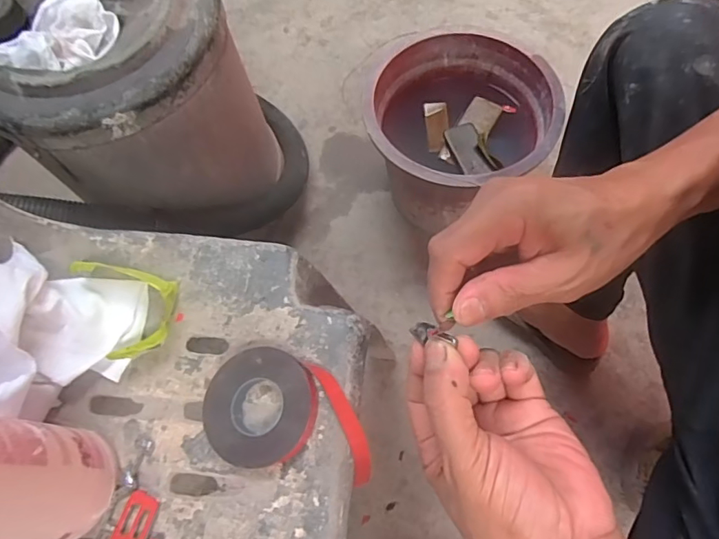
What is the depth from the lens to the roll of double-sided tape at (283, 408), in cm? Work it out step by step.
Edge pixels: (202, 426), (362, 426)
Physical span parallel to the image plane ≈ 11.6 cm
Span in the image = 362 − 202 = 160 px
Focal length ≈ 490 px
Depth = focal length × physical span ÷ span in the image = 490 × 11.6 ÷ 160 = 35.5 cm
